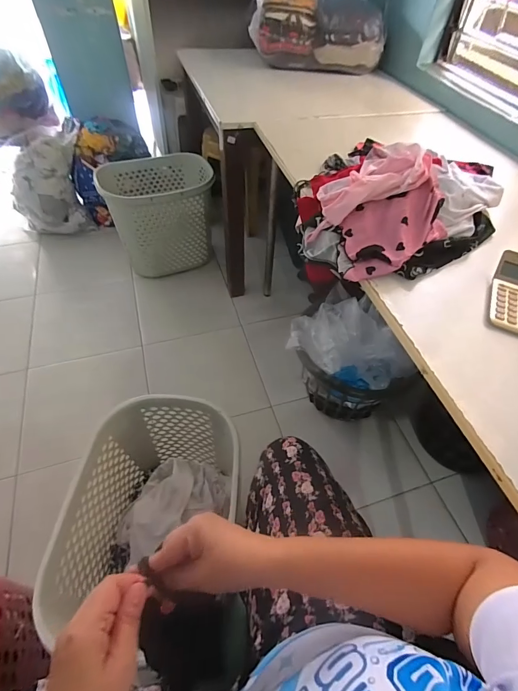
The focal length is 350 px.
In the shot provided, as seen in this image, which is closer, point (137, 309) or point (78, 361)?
point (78, 361)

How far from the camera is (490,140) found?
1069mm

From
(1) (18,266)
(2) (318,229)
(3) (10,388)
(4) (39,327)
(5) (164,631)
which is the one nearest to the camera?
(5) (164,631)

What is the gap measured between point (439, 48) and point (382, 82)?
21.0 centimetres

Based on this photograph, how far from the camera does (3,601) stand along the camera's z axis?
24.47 inches

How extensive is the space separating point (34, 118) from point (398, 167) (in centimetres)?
192.4

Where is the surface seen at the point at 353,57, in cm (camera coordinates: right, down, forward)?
(36.4, -110.4, 134.6)

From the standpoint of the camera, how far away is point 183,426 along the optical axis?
87.0 cm

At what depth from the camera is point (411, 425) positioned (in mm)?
1178

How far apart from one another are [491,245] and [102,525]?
1.17 metres

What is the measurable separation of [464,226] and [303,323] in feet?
1.60

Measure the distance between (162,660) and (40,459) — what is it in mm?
830

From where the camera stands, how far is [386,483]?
1059mm

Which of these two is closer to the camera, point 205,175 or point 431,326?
point 431,326

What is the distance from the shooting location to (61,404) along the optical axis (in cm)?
123.0

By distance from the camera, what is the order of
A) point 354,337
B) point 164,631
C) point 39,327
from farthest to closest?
point 39,327 > point 354,337 > point 164,631

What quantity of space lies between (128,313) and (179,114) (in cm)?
107.8

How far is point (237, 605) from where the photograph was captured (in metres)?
0.55

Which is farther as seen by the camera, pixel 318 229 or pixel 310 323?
pixel 310 323

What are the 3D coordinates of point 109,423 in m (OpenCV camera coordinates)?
(-0.314, 0.164, 0.753)

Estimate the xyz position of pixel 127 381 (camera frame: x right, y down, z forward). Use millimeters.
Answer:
(-473, 133, 1297)

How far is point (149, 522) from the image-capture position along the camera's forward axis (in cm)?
73.9

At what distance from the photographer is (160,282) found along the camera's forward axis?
65.44 inches
